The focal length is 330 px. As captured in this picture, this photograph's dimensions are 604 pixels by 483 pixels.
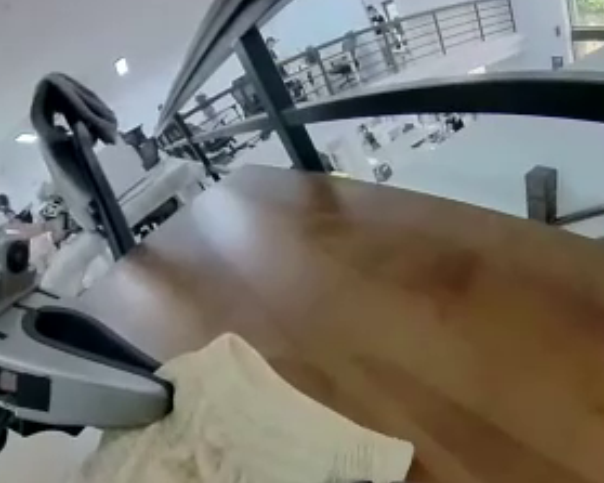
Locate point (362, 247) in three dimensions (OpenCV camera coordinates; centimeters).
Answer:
(4.3, 0.4, 23.4)

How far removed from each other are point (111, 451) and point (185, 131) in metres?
1.930

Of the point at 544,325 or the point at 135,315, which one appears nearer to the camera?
the point at 544,325

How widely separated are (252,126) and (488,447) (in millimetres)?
836

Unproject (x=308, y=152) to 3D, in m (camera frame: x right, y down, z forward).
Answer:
(0.010, -0.177, 0.669)

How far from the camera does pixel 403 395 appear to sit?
12.6 centimetres

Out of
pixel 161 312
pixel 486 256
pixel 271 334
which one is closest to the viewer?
pixel 486 256

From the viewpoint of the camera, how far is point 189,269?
37.2 cm

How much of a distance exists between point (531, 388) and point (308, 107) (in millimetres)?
521

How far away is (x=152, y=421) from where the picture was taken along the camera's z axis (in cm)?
16.0

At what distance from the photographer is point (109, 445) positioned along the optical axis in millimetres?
167

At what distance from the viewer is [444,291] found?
0.531ft

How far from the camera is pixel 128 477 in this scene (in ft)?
0.487

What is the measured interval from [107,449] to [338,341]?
15.6cm

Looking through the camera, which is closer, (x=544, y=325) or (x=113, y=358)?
(x=544, y=325)

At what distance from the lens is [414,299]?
16.8cm

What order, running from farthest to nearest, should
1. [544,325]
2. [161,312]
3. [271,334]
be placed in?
[161,312] → [271,334] → [544,325]

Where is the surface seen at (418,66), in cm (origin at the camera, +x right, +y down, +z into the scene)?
(160.9, -274.0, 463.2)

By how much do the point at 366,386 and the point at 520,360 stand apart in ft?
0.237

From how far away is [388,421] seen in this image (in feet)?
0.393

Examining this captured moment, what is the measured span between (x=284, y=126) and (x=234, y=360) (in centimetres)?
55.6

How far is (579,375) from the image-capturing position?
0.290ft

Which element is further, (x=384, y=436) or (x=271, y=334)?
(x=271, y=334)
